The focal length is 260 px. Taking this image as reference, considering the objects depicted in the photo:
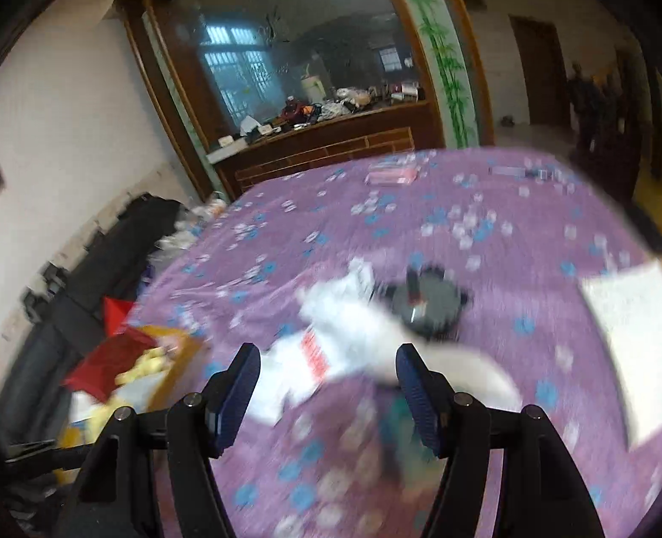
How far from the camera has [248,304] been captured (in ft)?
1.08

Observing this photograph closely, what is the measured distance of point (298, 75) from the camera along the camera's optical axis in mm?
1096

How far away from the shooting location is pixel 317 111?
106.8 centimetres

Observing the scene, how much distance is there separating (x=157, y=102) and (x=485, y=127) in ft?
6.00

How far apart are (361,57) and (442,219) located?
1.11 metres

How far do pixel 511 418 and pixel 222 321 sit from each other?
0.33m

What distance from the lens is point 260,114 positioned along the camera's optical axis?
1.28 metres

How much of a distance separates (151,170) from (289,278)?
1.68 meters

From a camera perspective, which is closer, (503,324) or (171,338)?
(503,324)

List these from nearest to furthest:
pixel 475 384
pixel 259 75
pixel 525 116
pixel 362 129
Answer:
pixel 475 384
pixel 362 129
pixel 259 75
pixel 525 116

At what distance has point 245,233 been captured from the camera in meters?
0.52

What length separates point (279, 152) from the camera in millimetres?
1197

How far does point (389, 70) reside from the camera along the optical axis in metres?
0.94

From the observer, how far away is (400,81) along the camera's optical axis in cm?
95.6

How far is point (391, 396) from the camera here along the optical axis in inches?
7.31

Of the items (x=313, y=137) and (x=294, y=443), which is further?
(x=313, y=137)

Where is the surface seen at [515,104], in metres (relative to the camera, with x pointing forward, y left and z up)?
(2.687, -2.848, 2.575)

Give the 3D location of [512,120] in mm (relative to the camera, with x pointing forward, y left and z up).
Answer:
(2868, -2827, 2362)

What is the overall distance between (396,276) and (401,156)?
0.40 m

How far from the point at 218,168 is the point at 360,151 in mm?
852

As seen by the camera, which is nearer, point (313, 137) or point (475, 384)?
point (475, 384)

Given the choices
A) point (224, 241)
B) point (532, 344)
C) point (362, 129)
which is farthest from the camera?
point (362, 129)

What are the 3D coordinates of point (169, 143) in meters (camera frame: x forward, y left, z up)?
(1.476, 1.162, 0.923)
